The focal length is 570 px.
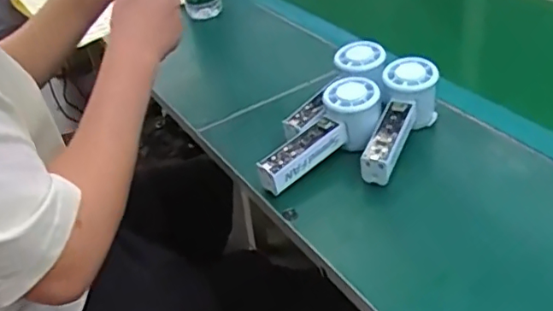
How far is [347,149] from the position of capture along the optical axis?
598 mm

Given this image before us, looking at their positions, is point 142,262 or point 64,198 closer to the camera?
point 64,198

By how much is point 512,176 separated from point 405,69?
0.521ft

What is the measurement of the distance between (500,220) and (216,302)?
464mm

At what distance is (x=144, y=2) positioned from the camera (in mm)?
646

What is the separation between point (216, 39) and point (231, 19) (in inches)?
1.84

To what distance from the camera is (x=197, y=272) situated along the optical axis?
836 mm

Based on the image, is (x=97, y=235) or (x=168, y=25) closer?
(x=97, y=235)

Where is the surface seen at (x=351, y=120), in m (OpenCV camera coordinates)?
(0.078, -0.036, 0.586)

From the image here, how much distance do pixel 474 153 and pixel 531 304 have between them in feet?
0.53

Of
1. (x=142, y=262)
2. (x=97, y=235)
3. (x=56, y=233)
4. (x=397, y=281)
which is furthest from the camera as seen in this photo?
(x=142, y=262)

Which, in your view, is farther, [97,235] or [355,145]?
[355,145]

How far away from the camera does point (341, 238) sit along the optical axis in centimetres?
55.7

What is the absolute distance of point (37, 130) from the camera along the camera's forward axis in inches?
23.16

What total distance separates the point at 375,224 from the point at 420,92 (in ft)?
0.51

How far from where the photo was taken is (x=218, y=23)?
1.02m

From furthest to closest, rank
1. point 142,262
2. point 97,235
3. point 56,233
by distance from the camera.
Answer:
point 142,262 → point 97,235 → point 56,233

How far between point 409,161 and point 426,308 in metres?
0.15

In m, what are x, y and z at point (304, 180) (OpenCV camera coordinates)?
(0.029, 0.026, 0.580)

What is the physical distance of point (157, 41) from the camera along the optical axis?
2.013 ft

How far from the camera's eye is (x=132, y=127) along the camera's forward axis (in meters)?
0.62

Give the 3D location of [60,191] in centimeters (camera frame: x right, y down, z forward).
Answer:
(-17.9, 3.0, 46.8)

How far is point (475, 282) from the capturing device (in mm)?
580
